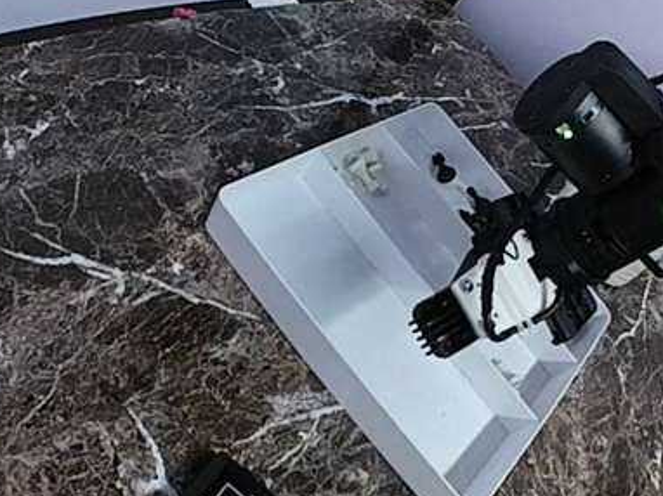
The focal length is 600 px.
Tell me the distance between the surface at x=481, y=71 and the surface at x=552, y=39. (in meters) 0.150 m
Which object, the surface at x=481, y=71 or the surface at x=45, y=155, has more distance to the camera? The surface at x=481, y=71
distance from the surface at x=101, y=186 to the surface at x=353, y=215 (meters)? 0.184 m
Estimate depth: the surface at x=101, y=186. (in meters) 0.382 m
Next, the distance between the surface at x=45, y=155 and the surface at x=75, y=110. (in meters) 0.047 m
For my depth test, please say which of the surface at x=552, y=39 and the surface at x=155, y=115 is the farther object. The surface at x=552, y=39
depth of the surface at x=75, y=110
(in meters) 0.401 m
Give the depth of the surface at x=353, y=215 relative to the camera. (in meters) 0.446 m
